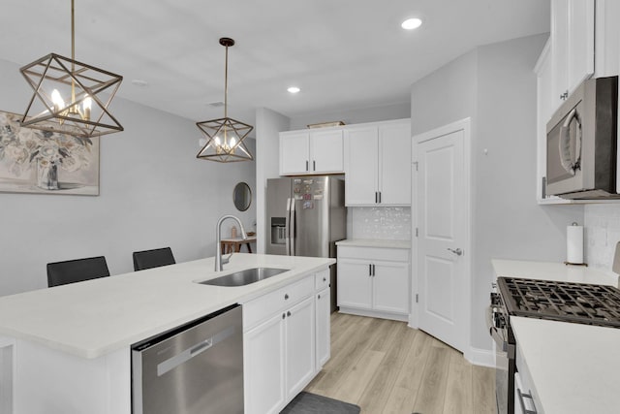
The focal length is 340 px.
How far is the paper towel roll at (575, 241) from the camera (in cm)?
235.7
